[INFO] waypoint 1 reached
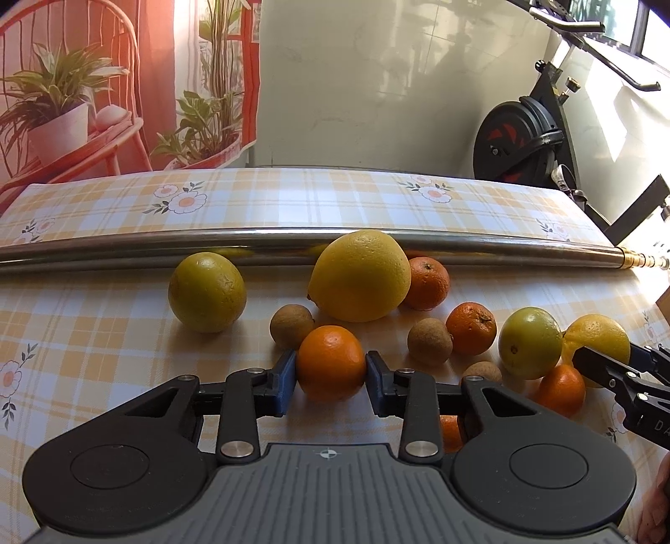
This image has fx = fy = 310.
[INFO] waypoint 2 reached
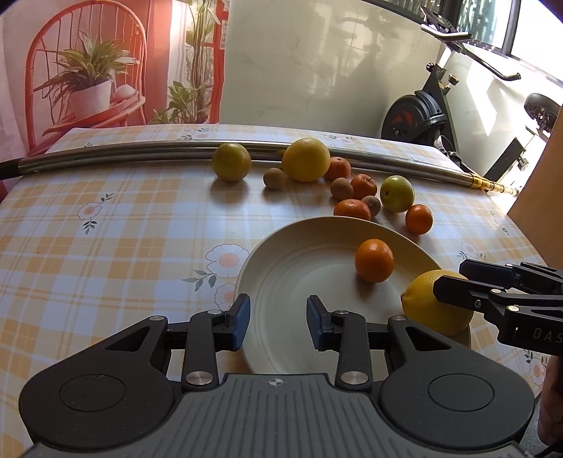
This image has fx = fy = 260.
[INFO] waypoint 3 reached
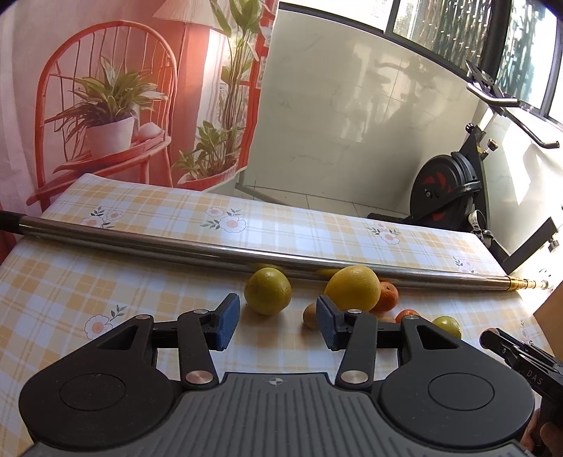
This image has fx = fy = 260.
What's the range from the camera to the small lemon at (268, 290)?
Approx. 24.8 centimeters.
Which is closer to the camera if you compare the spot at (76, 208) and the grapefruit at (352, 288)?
The grapefruit at (352, 288).
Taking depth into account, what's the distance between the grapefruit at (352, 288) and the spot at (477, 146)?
Approx. 113.2 centimeters.
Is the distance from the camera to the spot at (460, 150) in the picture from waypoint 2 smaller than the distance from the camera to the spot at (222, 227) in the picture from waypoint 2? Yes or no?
No.
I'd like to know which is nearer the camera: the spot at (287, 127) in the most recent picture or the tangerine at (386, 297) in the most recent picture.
The tangerine at (386, 297) in the most recent picture.
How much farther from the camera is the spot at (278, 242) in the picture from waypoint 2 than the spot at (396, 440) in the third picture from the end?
6.5 centimeters.
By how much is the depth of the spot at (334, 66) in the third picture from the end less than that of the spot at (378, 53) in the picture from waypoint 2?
15.4 centimeters.
